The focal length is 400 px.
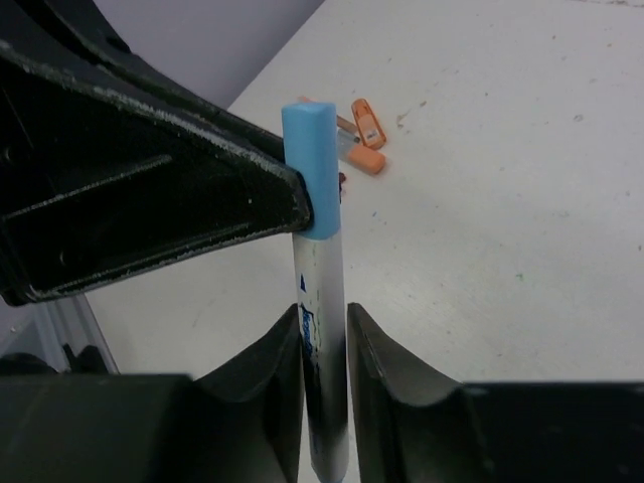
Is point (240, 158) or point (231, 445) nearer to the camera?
point (231, 445)

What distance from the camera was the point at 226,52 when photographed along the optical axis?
63.8cm

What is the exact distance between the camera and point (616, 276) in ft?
0.998

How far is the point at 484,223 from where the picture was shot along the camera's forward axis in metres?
0.369

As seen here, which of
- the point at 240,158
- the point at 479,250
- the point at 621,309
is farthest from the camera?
the point at 479,250

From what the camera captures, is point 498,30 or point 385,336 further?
point 498,30

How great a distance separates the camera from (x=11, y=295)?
107 mm

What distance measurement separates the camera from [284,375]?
0.085 meters

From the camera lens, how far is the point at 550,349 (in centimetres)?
30.2

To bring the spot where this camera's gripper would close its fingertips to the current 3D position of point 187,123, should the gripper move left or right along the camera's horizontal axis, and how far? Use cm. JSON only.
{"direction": "left", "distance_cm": 3.0}

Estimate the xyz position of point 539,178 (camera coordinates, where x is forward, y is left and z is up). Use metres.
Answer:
(0.364, -0.194, 0.064)

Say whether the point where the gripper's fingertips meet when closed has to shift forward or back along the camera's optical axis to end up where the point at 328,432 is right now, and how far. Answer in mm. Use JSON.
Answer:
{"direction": "back", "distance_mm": 32}

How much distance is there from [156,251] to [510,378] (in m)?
0.294

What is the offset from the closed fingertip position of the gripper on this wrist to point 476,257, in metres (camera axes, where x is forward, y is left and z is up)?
(0.210, -0.134, 0.009)

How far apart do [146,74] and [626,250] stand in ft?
1.157

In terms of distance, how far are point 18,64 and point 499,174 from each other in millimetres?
380

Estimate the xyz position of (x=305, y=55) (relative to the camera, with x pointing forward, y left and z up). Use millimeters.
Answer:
(611, 38, 298)

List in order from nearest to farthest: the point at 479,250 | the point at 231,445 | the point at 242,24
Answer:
1. the point at 231,445
2. the point at 479,250
3. the point at 242,24

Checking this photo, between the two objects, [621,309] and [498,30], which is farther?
[498,30]

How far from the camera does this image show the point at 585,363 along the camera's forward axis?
0.288 meters

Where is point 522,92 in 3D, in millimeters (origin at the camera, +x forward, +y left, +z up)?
(412, -203, 164)

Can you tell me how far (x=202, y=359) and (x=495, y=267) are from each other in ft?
1.060

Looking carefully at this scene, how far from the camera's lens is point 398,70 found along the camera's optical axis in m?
0.507

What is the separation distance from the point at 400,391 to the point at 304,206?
4.3cm

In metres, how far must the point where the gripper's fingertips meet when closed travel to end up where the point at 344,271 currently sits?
0.264

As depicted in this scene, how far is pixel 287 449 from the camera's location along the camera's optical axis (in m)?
0.085

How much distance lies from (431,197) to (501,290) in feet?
0.392
